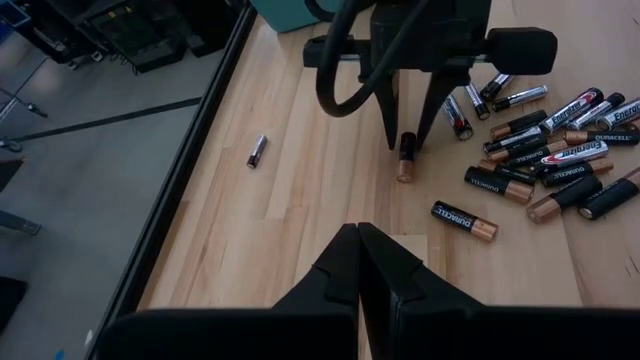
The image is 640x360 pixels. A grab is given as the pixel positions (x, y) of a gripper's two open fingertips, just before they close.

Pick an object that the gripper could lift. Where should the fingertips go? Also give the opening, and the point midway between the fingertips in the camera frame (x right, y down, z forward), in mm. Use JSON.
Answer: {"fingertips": [[452, 242], [473, 205]], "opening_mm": 35, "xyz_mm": [110, 32, 251]}

